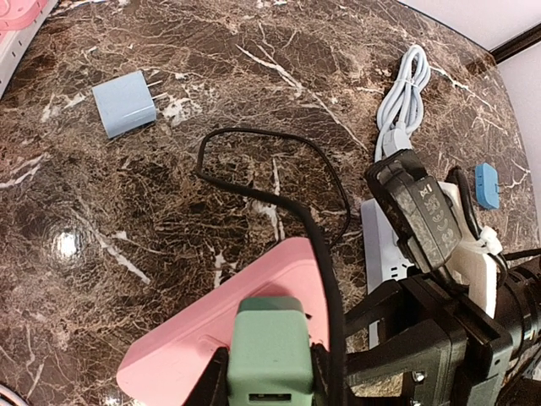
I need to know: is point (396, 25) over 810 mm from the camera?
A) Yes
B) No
B)
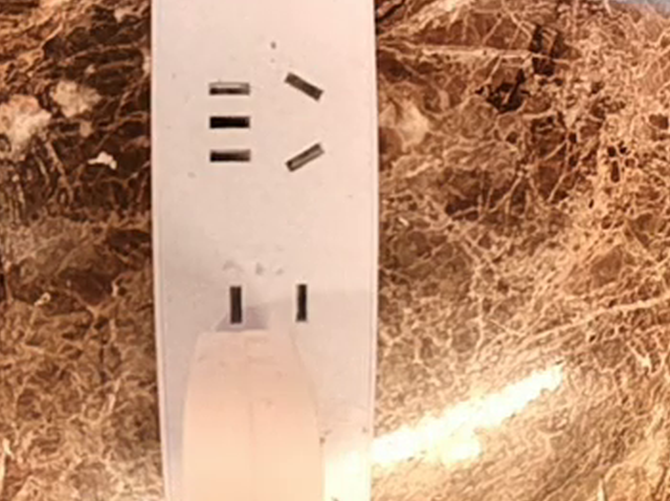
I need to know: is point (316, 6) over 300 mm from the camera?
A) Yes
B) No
B)
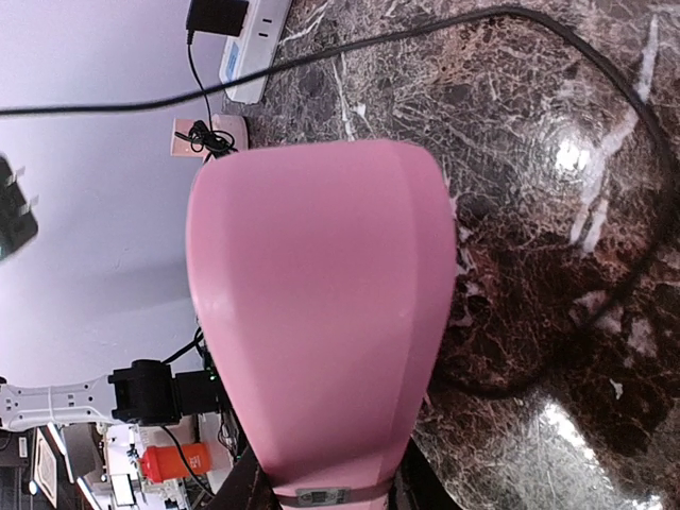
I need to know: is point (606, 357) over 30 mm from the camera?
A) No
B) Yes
B)
